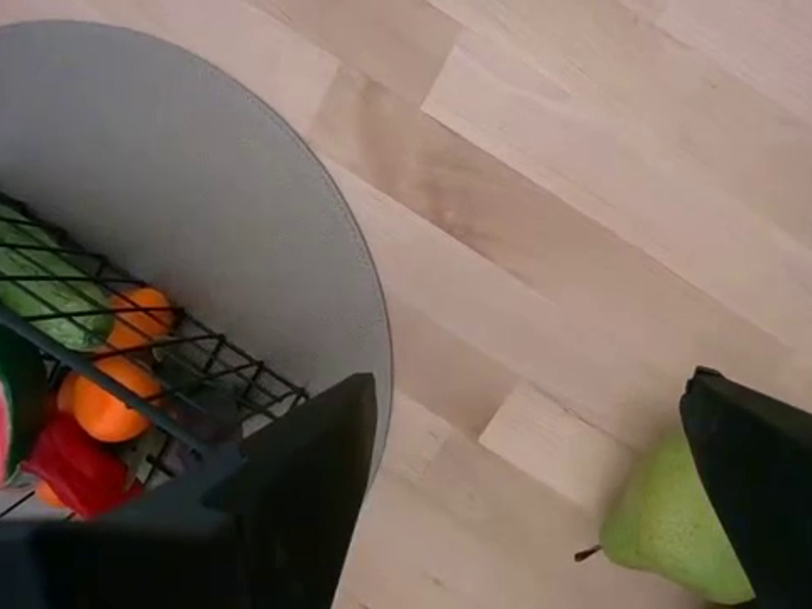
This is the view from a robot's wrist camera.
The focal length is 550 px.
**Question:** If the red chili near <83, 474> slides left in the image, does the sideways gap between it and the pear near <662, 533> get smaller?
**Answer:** No

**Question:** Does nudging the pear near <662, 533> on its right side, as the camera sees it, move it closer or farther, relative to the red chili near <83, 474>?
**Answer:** Closer

